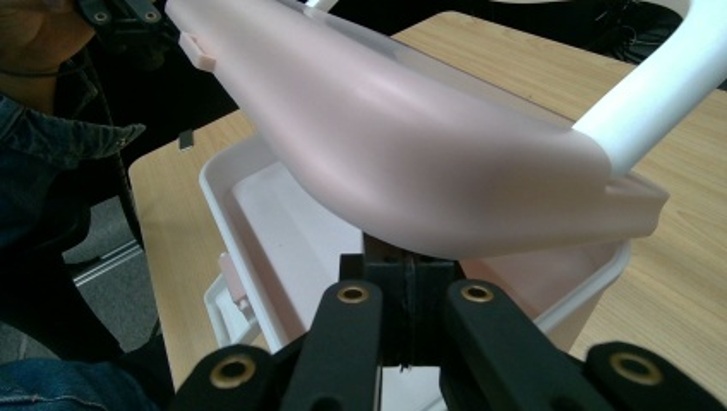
1. How far does point (x=405, y=257) sit from point (x=311, y=208), in metres? A rough figure will do.
0.17 metres
2. How far does point (x=342, y=108) sit from point (x=427, y=214), in metres? A rough figure will do.
0.03 metres
3. How far does point (x=563, y=177) sit from point (x=710, y=211), in metres? A rough figure will do.
0.33 metres
4. What's the range from the camera to point (x=158, y=172), in metres? A rough figure will do.
0.50 metres
5. Pick the nearer of point (x=342, y=108) and point (x=311, y=208).
point (x=342, y=108)
6. Compare point (x=710, y=211) with point (x=563, y=177): which one is closer to the camera?
point (x=563, y=177)
7. depth of point (x=405, y=257)
Give it in metres. A rough figure will do.
0.08 metres
